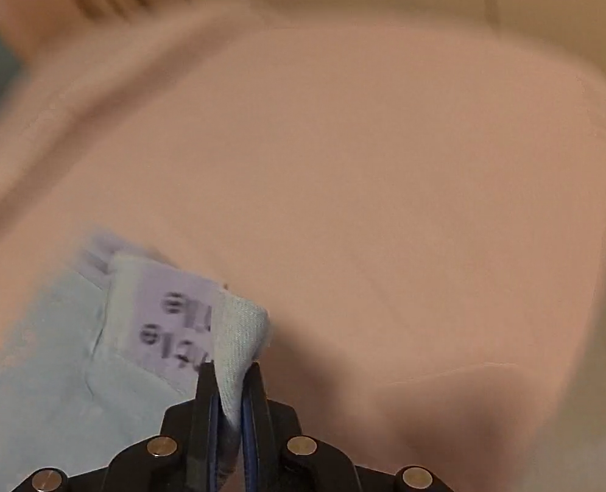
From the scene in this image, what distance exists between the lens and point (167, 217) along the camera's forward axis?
0.345 metres

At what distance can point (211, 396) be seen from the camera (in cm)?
10.0

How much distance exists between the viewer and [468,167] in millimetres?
273

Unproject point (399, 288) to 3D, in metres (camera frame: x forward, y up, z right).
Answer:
(0.226, -0.025, 0.060)

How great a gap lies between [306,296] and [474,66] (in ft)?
1.086

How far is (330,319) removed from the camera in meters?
0.226

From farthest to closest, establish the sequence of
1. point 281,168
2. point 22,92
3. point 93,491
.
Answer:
point 22,92 > point 281,168 > point 93,491

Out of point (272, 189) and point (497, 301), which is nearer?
point (497, 301)

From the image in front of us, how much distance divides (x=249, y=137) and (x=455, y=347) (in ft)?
0.967

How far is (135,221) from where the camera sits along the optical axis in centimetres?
35.8

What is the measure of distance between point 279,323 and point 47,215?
0.423m

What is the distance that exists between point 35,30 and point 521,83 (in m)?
1.438

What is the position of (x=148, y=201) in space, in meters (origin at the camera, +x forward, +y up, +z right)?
(0.374, 0.049, -0.162)

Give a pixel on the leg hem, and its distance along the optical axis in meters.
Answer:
(239, 347), 0.108 meters

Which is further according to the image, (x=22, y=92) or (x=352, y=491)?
(x=22, y=92)

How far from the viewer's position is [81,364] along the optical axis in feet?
0.838

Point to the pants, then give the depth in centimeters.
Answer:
(17, 408), 24.6 centimeters

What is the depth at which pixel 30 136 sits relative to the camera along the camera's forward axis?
0.525m

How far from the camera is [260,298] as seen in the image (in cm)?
25.2
